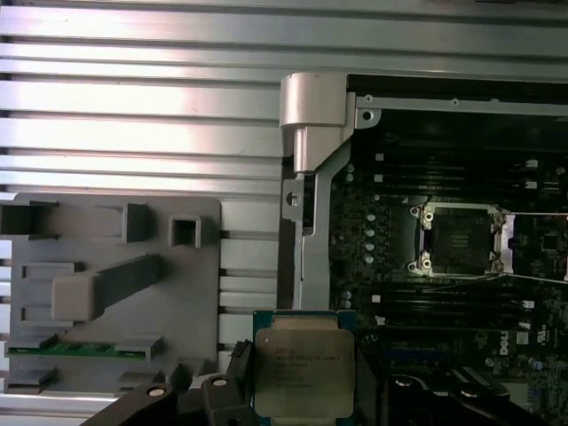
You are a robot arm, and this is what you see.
(1) For this image, is the grey plastic fixture plate at 107,293 less than 10 centimeters away from the camera?
A. No
B. Yes
Solution: A
(2) For this image, is the cpu at 303,367 less than 8.6 centimeters away from the camera?
A. No
B. Yes
Solution: A
(3) For this image, is the empty motherboard socket at 461,237 less than 23 centimeters away from the camera?
A. No
B. Yes
Solution: A
